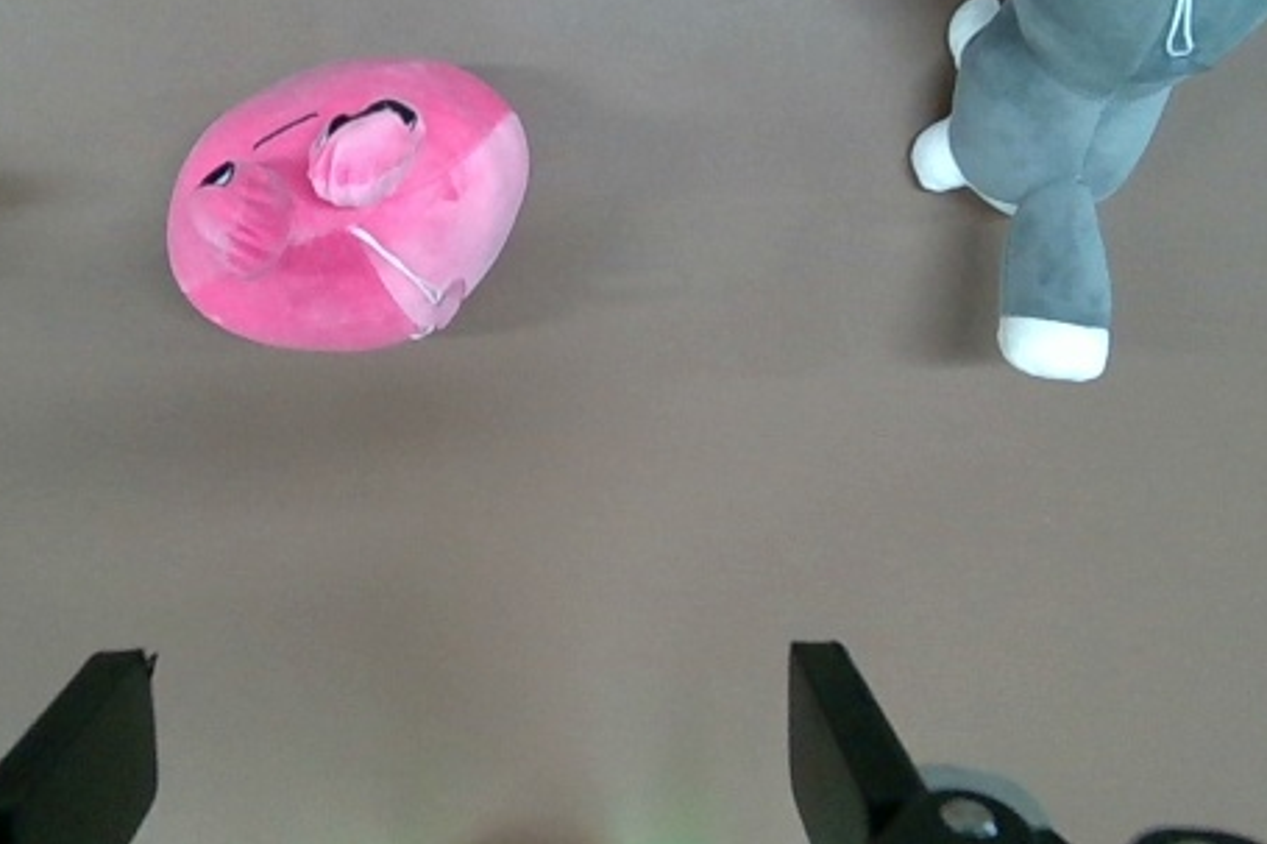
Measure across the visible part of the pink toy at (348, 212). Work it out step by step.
Physical span ~ 14.2 cm
Opposite edges: (348, 62), (348, 349)
Span in pixels = 349 - 62 = 287 px
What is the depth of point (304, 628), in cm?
69.2
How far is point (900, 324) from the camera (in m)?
0.647
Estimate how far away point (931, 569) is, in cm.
67.9
